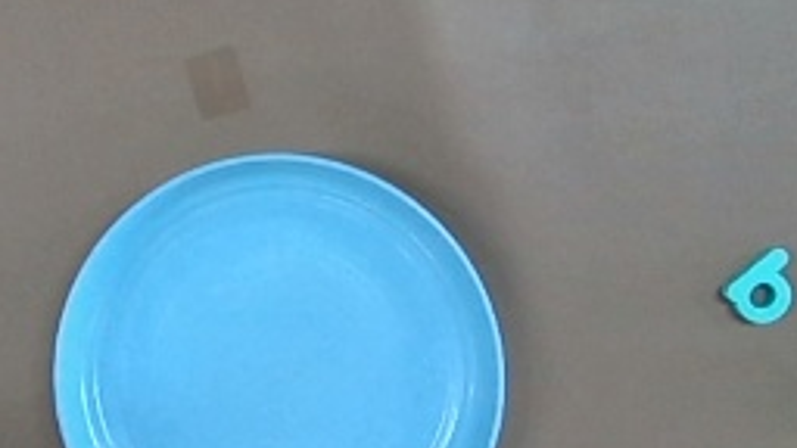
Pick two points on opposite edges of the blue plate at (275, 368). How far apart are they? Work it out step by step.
True size ≈ 19.7 cm
Opposite edges: (54, 379), (502, 379)
Size in pixels = 502 - 54 = 448 px
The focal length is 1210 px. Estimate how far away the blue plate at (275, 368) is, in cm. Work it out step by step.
Depth = focal length · true size / size in pixels = 1210 · 19.7 / 448 = 53.2 cm
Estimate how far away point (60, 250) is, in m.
0.560
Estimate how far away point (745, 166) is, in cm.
53.2
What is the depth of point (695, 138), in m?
0.533
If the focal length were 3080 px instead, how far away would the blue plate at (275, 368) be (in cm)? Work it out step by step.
Depth = focal length · true size / size in pixels = 3080 · 19.7 / 448 = 135.4 cm
